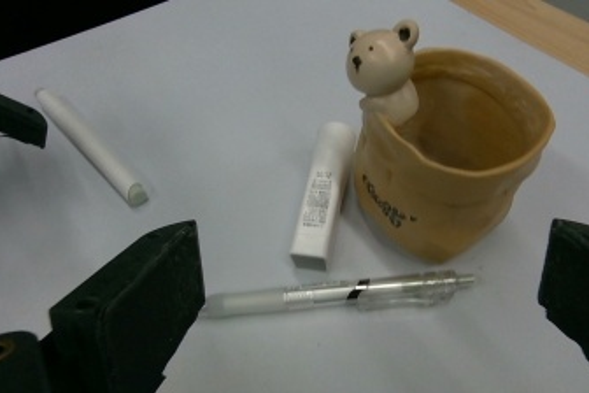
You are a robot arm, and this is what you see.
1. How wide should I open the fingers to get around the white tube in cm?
2.0 cm
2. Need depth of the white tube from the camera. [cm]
20.5 cm
